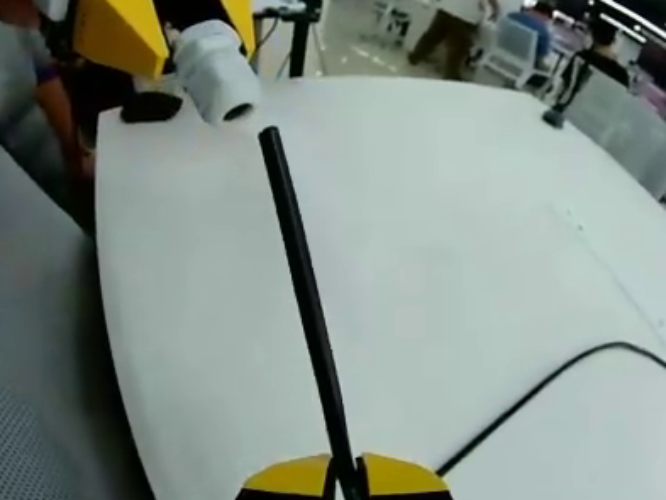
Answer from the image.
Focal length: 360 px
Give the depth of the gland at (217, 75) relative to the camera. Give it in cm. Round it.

8 centimeters

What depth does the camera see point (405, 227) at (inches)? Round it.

15 inches

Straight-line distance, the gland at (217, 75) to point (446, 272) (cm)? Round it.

30 centimeters

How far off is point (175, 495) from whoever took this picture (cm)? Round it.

16 centimeters

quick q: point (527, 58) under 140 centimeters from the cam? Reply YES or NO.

NO

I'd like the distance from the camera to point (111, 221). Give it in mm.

311 millimeters

